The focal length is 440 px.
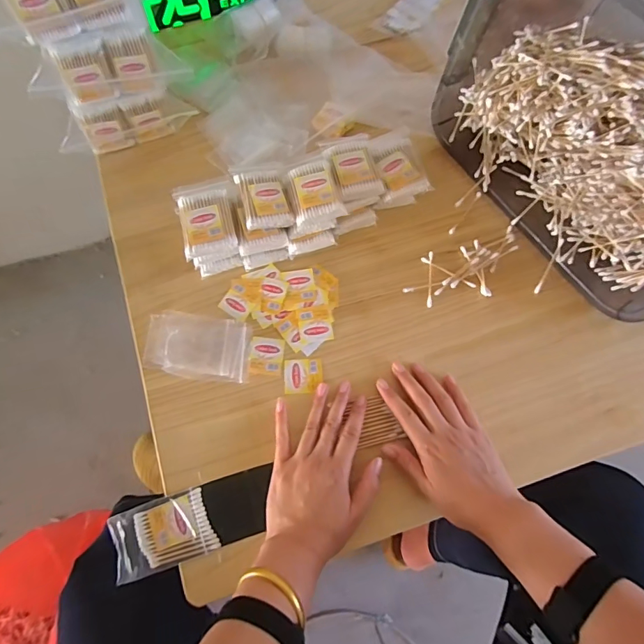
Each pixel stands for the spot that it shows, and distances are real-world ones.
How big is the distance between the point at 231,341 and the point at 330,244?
0.16 m

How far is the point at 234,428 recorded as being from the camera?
19.04 inches

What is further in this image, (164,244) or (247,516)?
(164,244)

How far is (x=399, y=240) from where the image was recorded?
0.56 metres

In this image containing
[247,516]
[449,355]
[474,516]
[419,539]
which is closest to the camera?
[474,516]

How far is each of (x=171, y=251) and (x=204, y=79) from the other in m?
0.30

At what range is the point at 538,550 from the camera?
378 millimetres

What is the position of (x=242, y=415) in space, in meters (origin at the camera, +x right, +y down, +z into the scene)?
(-0.088, 0.101, 0.487)

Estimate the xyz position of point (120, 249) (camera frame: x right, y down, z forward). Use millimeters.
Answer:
(-255, -92, 544)

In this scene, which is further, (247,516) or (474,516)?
(247,516)

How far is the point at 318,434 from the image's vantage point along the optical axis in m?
0.47

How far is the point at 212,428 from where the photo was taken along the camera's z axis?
0.48 metres

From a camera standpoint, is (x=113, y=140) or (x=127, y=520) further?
(x=113, y=140)

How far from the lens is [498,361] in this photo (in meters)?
0.52

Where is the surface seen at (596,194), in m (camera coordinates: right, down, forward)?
(0.321, -0.151, 0.535)

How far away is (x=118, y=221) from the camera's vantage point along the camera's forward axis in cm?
56.7

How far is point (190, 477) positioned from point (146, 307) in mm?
202

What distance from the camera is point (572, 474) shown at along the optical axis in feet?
1.71

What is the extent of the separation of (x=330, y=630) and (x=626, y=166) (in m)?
0.90

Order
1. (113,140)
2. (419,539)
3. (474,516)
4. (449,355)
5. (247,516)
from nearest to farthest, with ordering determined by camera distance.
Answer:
(474,516), (247,516), (449,355), (113,140), (419,539)

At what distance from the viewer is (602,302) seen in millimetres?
532

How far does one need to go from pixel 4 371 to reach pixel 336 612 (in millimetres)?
889

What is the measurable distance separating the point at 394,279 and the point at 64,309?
0.82 metres
